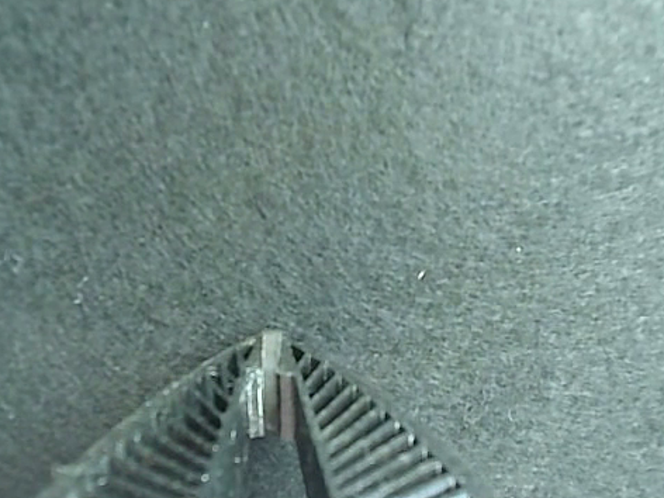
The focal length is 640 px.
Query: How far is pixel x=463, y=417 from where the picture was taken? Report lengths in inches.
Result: roughly 5.0 inches
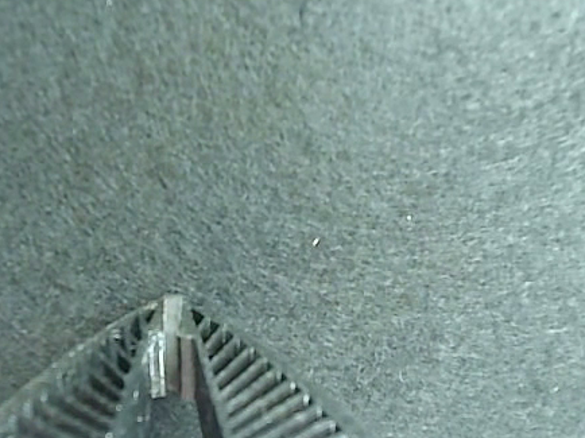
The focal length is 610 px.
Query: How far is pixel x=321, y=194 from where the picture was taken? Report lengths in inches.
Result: roughly 4.8 inches
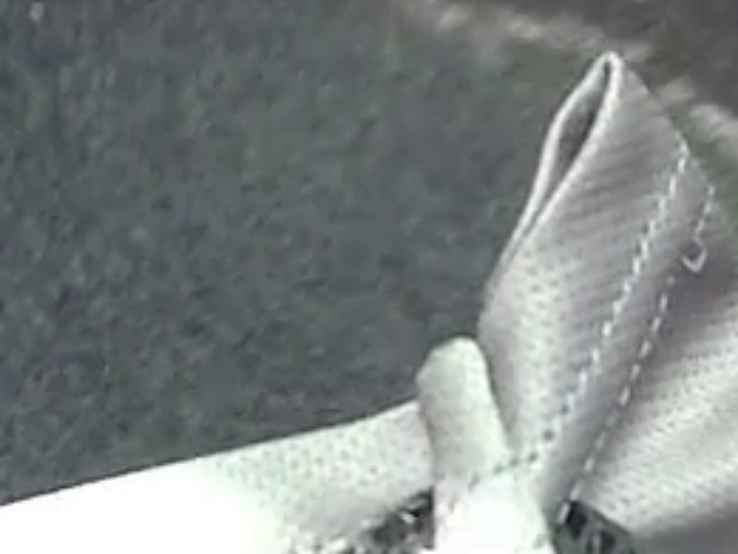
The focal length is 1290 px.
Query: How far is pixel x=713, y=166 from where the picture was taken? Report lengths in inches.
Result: roughly 7.3 inches
